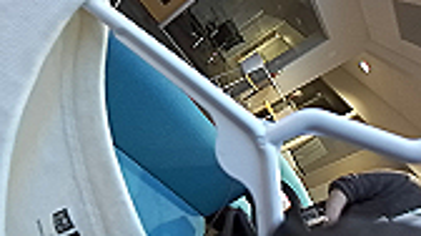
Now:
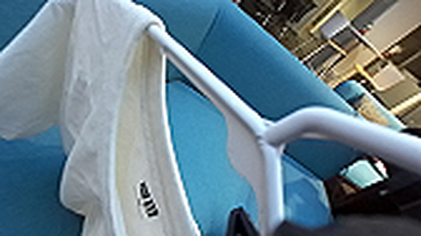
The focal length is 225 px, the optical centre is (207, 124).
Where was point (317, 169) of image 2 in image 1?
[199, 204]
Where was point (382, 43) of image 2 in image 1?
[287, 87]
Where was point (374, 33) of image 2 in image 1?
[283, 77]
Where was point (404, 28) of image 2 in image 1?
[304, 79]
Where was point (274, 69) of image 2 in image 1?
[163, 105]
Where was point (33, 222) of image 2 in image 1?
out of view
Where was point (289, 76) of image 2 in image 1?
[178, 115]
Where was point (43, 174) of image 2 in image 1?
out of view
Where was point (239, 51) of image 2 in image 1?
[127, 79]
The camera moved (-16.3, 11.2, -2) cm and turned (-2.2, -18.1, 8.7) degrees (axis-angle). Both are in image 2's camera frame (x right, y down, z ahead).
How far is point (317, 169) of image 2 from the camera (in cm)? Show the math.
In image 1: (199, 204)
Lens distortion: small
With the camera's turn undone = (199, 204) rotated by (2.2, 18.1, -8.7) degrees = (283, 193)
Shift in x = 283 − 317 = -34 px
Pixels from centre = 283 − 207 = 76 px
Depth = (focal length × move right − pixels from centre × move ahead) / shift = (225 × (-16.3) − 76 × (-2)) / (-34) = (-3667.5 − (-152)) / (-34) = -3515.5 / (-34) = 103.4 cm
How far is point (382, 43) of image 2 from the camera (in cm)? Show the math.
In image 1: (287, 87)
Lens distortion: small
With the camera's turn undone = (287, 87) rotated by (2.2, 18.1, -8.7) degrees = (372, 50)
Shift in x = 372 − 382 = -10 px
Pixels from centre = 372 − 207 = 165 px
Depth = (focal length × move right − pixels from centre × move ahead) / shift = (225 × (-16.3) − 165 × (-2)) / (-10) = (-3667.5 − (-330)) / (-10) = -3337.5 / (-10) = 333.8 cm
